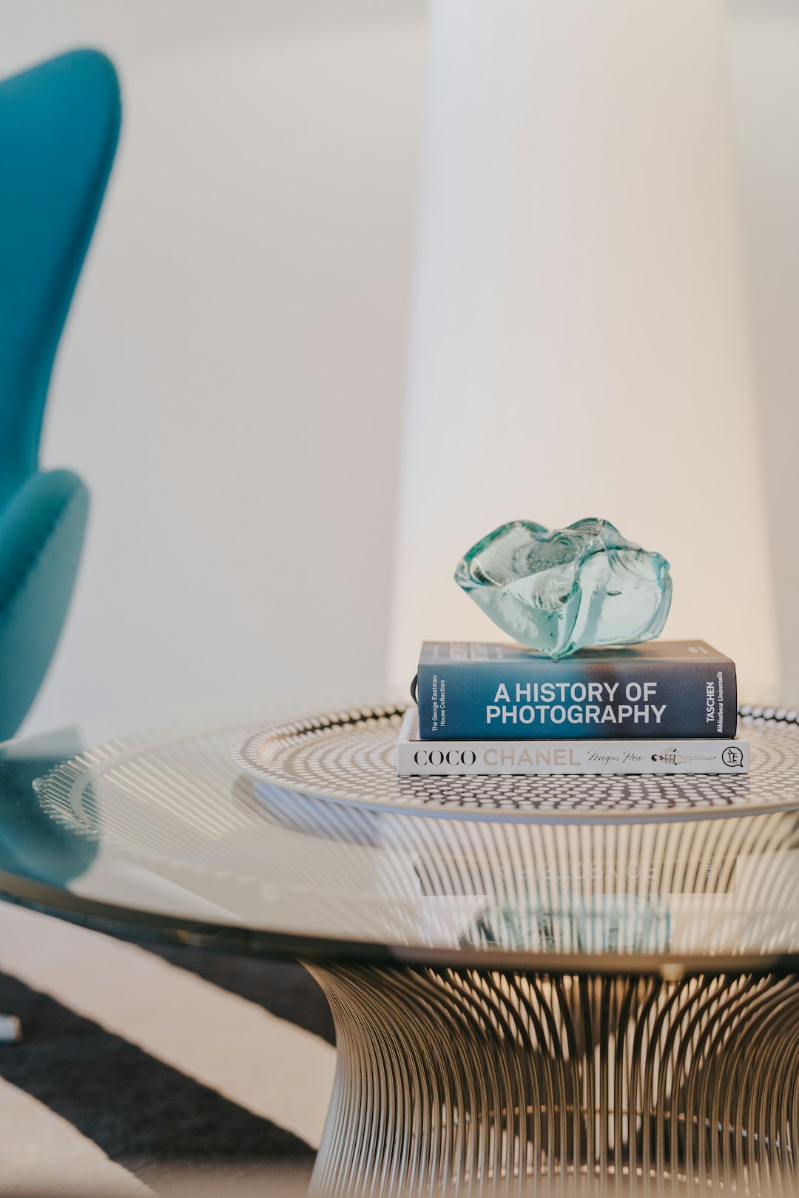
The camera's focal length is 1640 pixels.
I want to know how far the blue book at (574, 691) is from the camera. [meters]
Roughly 0.996 meters from the viewpoint.
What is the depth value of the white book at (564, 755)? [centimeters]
Roughly 100.2 centimeters from the viewpoint.
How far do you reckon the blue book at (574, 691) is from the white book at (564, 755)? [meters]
My estimate is 0.040 meters.
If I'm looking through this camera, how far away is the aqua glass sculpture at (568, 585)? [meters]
The depth is 1.055 meters.
